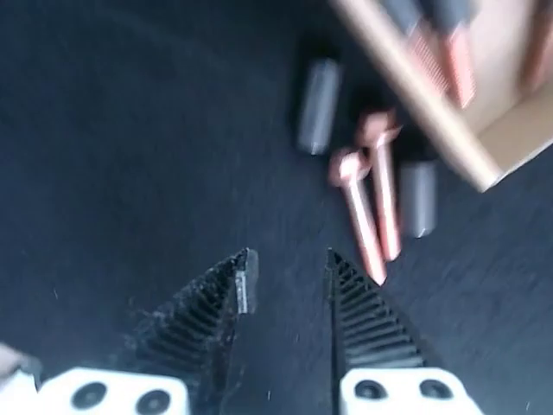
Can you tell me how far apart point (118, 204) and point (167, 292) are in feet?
0.191

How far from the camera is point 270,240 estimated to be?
0.211 meters

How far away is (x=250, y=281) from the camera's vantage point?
0.120m

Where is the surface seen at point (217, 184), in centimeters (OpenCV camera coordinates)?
(-2.8, -0.8, 20.0)

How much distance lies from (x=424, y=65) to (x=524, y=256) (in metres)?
0.118

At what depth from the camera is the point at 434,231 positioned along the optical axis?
0.671 feet

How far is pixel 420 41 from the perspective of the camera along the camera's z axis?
0.163m

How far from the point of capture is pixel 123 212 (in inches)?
8.16

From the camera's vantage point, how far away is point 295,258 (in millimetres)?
214

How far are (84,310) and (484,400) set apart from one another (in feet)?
0.826

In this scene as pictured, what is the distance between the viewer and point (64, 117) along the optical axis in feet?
0.621

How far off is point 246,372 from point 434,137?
17.6 cm

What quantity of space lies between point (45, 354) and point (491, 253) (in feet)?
0.881

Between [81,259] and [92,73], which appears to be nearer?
[92,73]

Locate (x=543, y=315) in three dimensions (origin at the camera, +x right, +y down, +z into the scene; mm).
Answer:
(153, 64, 222)

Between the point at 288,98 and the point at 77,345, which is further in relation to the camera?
the point at 77,345

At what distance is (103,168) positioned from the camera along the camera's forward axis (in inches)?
7.80

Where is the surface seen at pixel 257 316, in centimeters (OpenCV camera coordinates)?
(-0.9, 6.7, 23.0)

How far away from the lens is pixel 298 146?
0.191 metres

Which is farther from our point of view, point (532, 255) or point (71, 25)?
point (532, 255)

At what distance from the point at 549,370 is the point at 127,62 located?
0.293m
